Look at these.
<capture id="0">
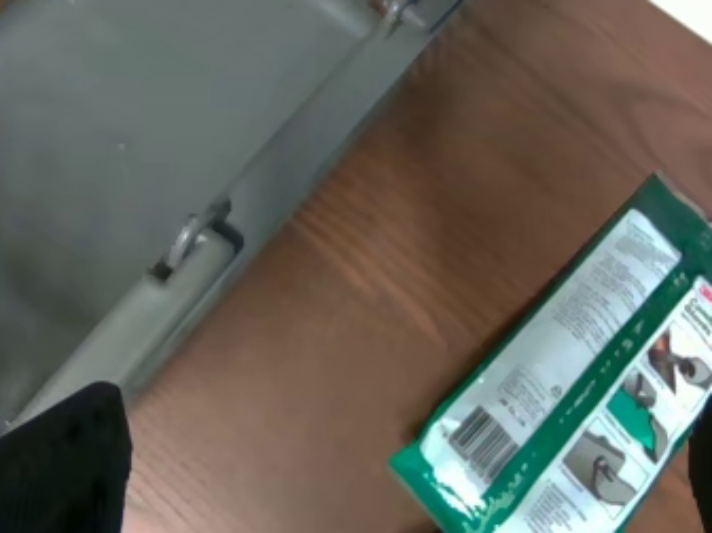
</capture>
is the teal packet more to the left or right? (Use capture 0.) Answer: Right.
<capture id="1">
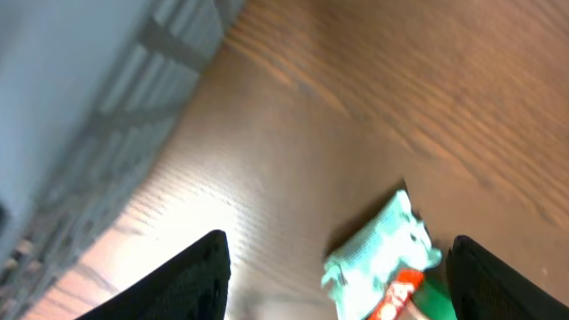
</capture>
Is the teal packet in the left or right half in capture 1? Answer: Right.
